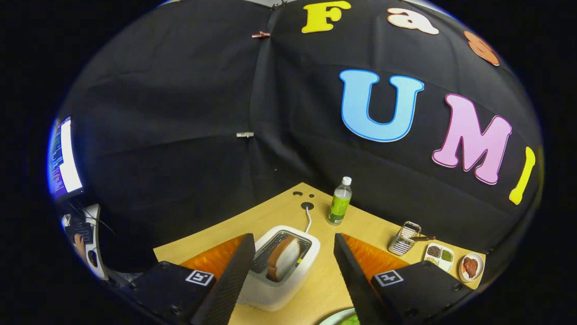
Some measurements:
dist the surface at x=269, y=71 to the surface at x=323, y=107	0.444 meters
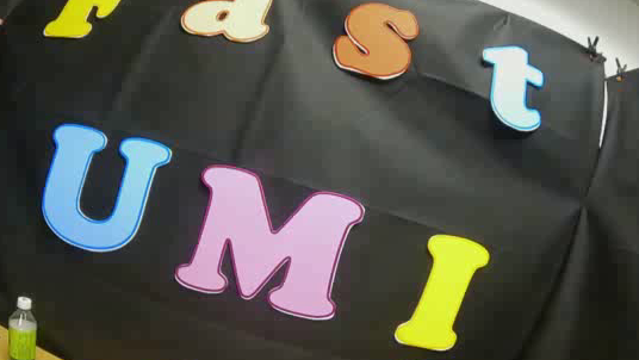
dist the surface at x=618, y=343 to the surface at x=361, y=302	0.658 meters
